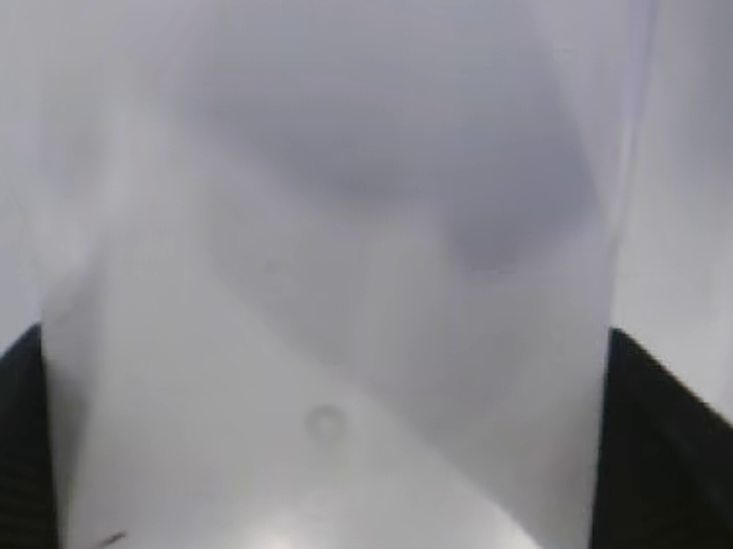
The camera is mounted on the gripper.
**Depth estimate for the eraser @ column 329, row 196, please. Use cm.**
9.9 cm.

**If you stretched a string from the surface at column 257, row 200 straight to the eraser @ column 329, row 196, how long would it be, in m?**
0.008 m.

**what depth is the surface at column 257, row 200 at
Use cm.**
9.9 cm.

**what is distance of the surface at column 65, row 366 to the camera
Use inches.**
4.1 in.

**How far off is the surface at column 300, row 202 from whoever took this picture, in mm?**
99 mm.

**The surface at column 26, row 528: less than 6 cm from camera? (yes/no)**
No.

